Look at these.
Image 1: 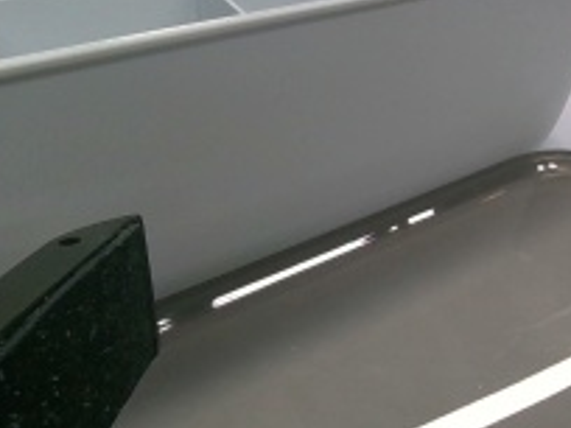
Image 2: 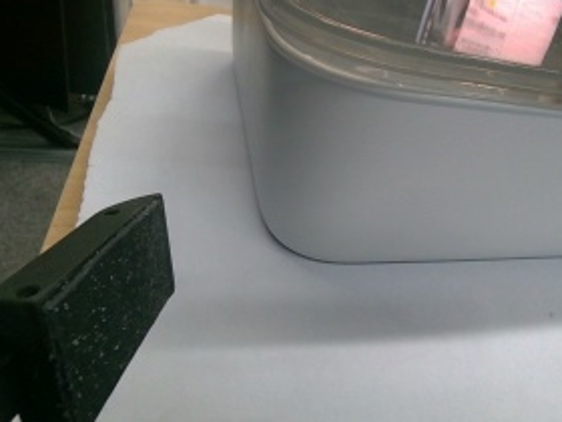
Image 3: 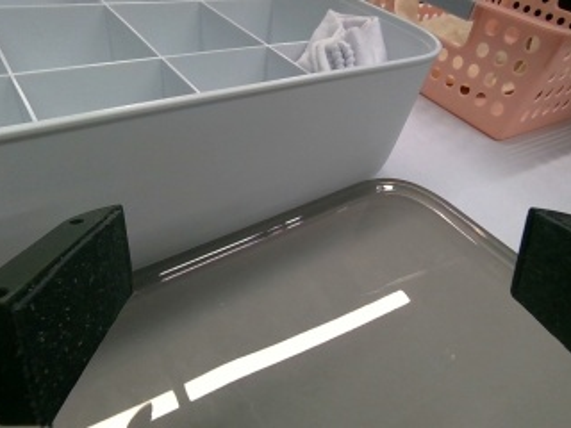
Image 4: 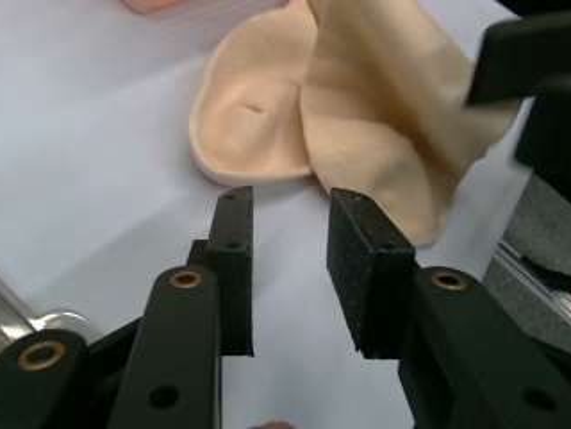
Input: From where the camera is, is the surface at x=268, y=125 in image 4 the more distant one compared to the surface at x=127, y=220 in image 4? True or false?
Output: true
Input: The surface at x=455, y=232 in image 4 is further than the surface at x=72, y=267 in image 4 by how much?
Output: about 2.8 in
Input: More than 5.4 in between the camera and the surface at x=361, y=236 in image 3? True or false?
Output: true
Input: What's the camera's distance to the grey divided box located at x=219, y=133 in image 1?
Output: about 5.4 in
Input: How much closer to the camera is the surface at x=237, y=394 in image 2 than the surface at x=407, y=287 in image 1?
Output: 1.6 in
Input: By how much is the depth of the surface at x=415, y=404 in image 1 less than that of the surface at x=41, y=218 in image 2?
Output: 38.9 in
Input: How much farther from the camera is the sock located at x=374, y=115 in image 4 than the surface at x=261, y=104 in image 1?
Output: 1.2 in
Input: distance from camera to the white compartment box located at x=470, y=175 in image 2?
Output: about 5.6 in
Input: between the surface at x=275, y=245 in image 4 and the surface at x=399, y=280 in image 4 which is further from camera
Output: the surface at x=275, y=245 in image 4
